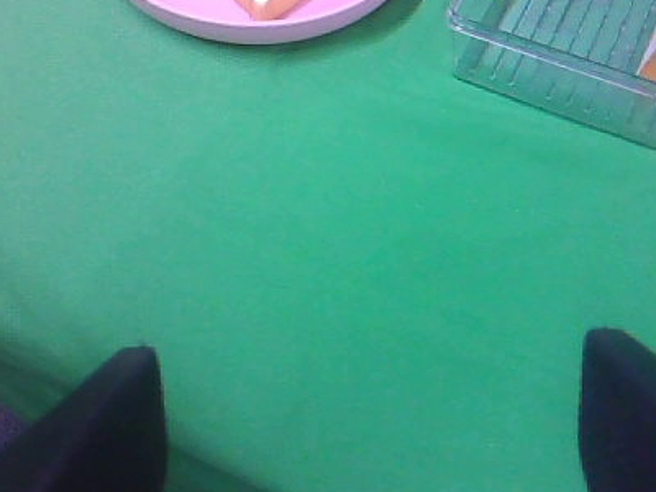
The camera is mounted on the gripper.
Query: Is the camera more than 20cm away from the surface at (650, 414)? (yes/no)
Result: No.
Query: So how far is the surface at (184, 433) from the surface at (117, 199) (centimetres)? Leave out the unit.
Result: 12
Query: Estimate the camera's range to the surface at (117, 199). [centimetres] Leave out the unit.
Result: 41
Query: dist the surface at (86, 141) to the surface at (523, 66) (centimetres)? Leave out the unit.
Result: 23
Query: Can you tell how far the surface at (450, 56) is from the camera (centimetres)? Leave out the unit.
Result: 45
